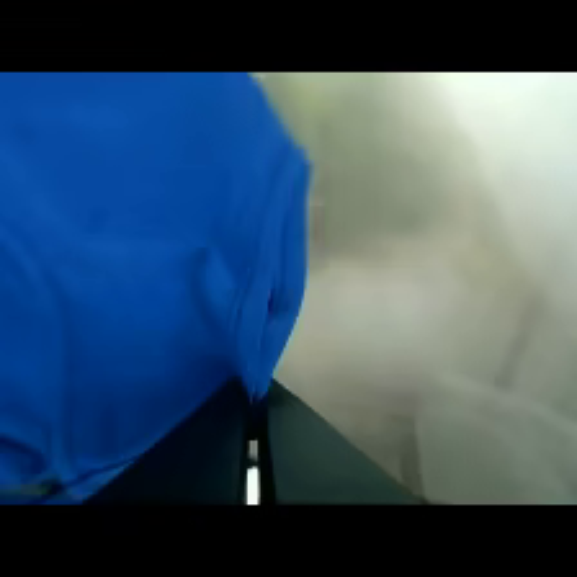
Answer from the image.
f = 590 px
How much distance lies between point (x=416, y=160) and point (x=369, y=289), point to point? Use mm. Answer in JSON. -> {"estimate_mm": 61}
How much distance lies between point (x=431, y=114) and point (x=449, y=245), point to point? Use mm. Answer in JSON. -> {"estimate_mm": 59}
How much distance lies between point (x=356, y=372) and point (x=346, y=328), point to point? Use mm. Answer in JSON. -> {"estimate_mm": 24}
